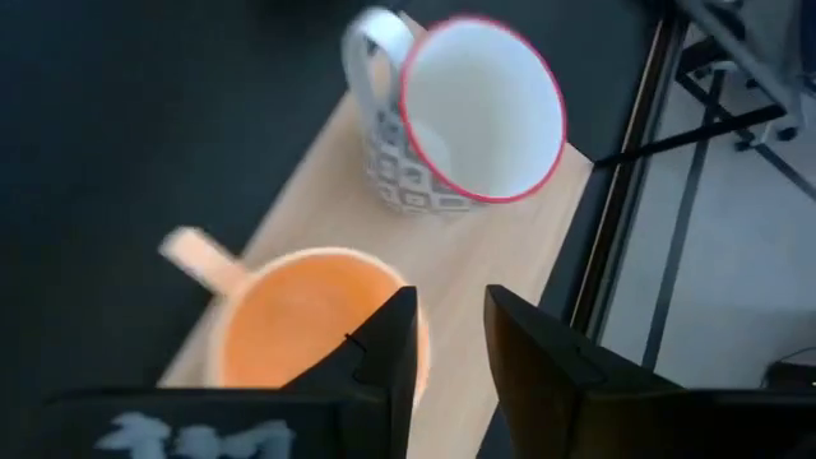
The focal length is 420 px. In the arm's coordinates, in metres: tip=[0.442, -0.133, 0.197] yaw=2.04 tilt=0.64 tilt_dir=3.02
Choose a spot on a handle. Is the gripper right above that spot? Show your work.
Handle: pixel (378, 27)
Going straight down, the gripper lands at: (334, 303)
Error right in the picture ≈ -0.007 m, ignoring height (the point only appears right of the landing spot because of the viewpoint)
Error up in the picture ≈ 0.110 m
Picture right, in the arm's axes = (cos(yaw), sin(yaw)) = (cos(2.04), sin(2.04)) = (-0.452, 0.892)
Picture up, in the arm's axes = (-sin(yaw), cos(yaw)) = (-0.892, -0.452)
Move = error right * picture right + error up * picture up = -0.007 * (-0.452, 0.892) + 0.110 * (-0.892, -0.452) = (-0.095, -0.056) m
New position = tip + move = (0.442, -0.133) + (-0.095, -0.056) = (0.347, -0.189) m
Distance to move = sqrt((-0.095)^2 + (-0.056)^2) = 0.110 m
Lined up (within 0.02 m)? 0.110 >= 0.02, so no
